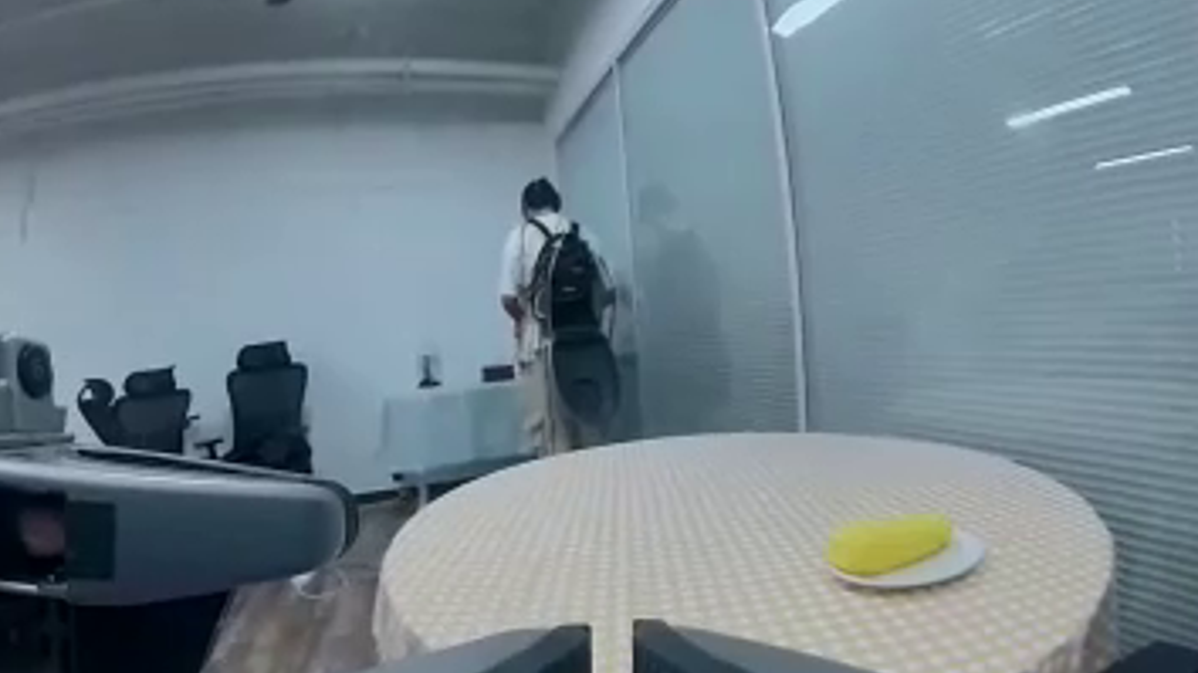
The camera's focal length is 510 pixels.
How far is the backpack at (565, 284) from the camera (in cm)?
220.7
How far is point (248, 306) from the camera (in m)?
2.85
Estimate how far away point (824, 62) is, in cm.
116.2
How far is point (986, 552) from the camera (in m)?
0.45
